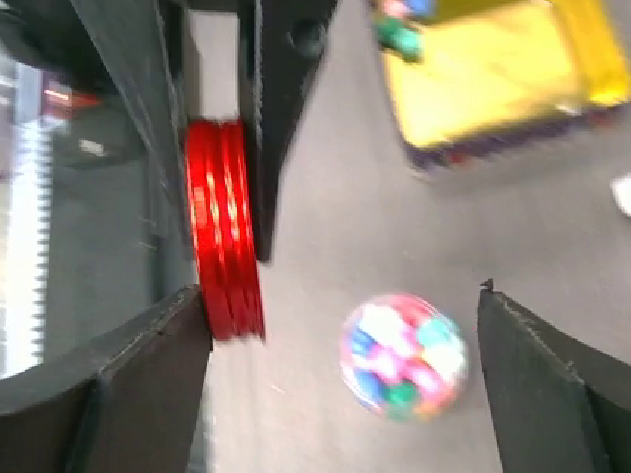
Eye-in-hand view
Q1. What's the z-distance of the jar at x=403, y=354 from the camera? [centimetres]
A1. 34.4 cm

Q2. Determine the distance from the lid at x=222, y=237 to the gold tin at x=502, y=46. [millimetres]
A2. 411 mm

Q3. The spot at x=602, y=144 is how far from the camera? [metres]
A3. 0.432 m

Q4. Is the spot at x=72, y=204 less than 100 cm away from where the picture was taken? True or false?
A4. true

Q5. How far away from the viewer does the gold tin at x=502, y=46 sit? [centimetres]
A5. 47.4 cm

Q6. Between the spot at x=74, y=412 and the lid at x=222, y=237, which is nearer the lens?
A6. the spot at x=74, y=412

